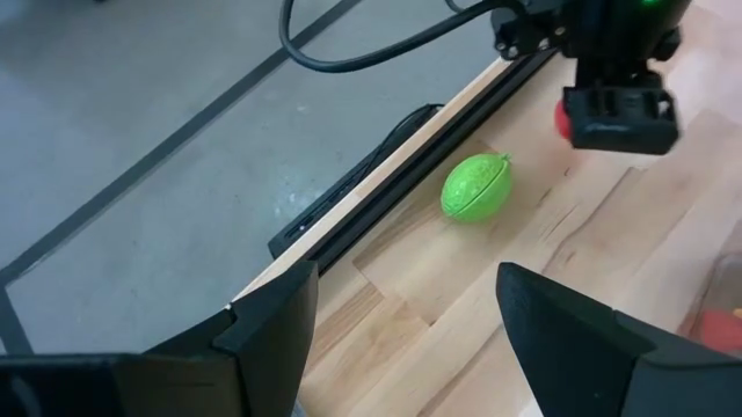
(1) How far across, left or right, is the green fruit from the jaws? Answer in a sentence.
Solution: It's 2.8 inches right.
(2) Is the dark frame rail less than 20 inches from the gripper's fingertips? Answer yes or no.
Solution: Yes
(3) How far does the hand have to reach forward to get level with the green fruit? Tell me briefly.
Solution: Around 7.6 inches to go.
